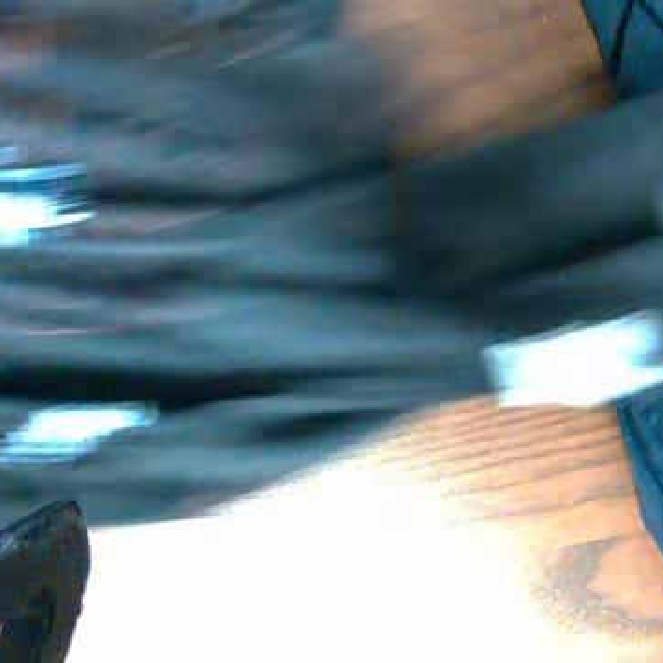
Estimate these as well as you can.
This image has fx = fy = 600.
Input: How far apart are the fingertips and the jersey at x=161, y=315? Reply in plain English.
Output: 20.9 cm.
